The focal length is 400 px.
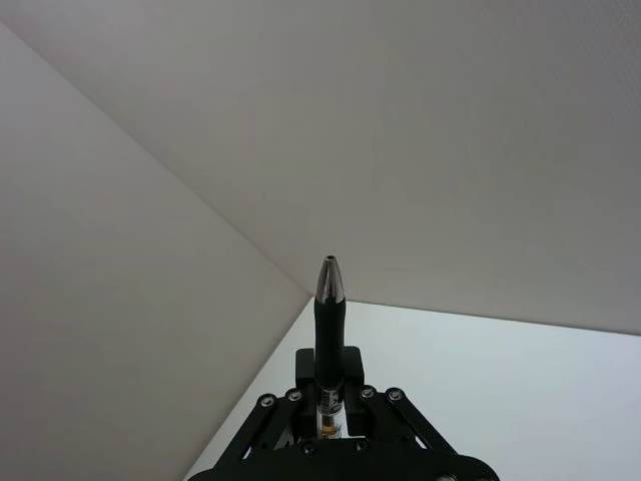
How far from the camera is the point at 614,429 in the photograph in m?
0.297

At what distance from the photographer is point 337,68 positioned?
11.05 inches

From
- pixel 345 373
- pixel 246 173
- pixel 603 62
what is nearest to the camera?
pixel 345 373

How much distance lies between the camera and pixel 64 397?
2.023 ft

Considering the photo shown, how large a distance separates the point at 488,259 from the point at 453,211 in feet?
0.209

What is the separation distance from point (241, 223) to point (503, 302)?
46.5 cm

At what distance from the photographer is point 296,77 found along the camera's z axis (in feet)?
1.029

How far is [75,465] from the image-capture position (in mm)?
621

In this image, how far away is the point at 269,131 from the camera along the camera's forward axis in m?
0.407

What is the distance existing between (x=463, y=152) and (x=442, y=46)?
0.081m

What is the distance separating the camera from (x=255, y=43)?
30.8cm

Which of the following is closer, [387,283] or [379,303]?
[387,283]

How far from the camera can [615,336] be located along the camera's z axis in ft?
1.117

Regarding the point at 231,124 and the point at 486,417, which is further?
the point at 231,124

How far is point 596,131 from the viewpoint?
210mm

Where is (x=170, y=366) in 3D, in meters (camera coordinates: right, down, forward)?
(-0.261, 0.223, 0.697)

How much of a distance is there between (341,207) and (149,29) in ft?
0.863

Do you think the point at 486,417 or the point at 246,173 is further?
the point at 246,173

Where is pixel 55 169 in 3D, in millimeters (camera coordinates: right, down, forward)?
(-419, -114, 625)

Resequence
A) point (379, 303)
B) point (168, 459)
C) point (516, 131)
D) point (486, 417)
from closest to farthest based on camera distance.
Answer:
point (516, 131) < point (486, 417) < point (379, 303) < point (168, 459)

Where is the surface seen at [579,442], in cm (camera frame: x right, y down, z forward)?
(20.6, 15.9, 30.7)

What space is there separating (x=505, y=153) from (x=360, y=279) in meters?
0.360

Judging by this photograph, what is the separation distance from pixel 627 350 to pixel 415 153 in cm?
24.3
